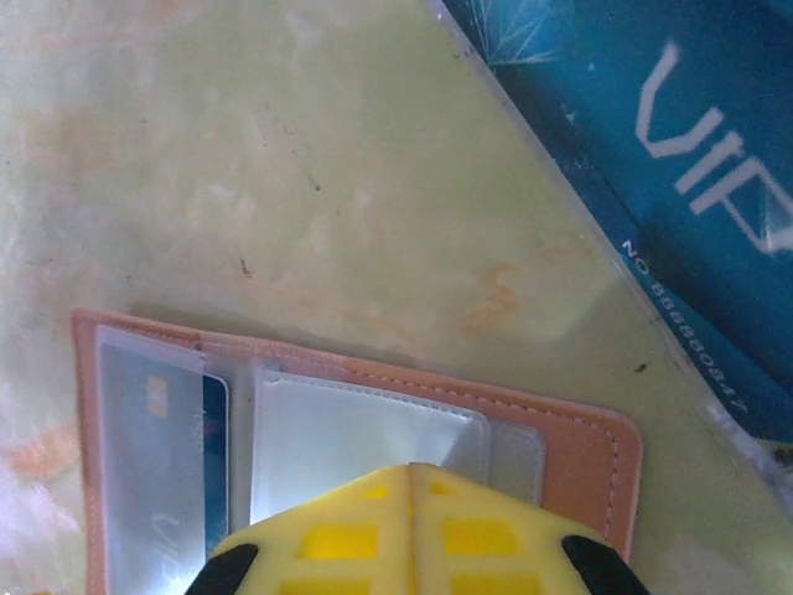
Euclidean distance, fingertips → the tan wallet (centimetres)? 3.5
